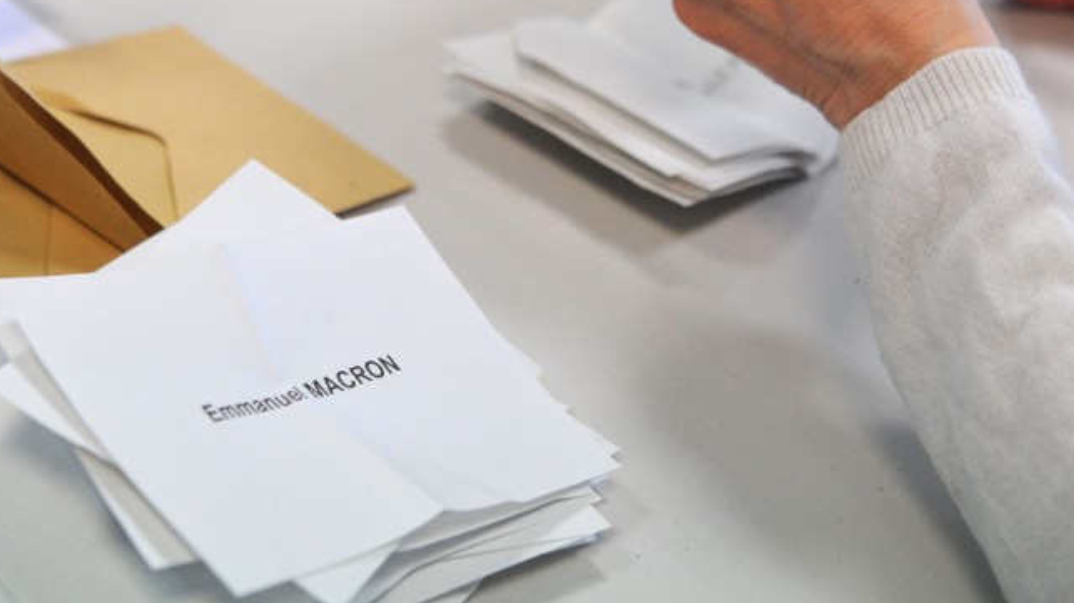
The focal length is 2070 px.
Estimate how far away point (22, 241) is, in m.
0.630
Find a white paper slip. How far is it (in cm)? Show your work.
Position in the image: (214, 421)
Opposite edges: (45, 279), (368, 550)
Span in the image = sqrt((368 - 45)^2 + (550 - 279)^2) = 422 px
True span: about 11.0 cm
Distance from the camera = focal length * true span / span in the image = 2070 * 11.0 / 422 = 54.0 cm
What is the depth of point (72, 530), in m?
0.534
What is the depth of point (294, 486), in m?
0.528
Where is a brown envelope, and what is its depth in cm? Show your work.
Position in the image: (194, 122)
Opposite edges: (2, 67), (406, 189)
Span in the image = sqrt((406 - 2)^2 + (189 - 67)^2) = 422 px
True span: about 14.2 cm
Distance from the camera = focal length * true span / span in the image = 2070 * 14.2 / 422 = 69.7 cm
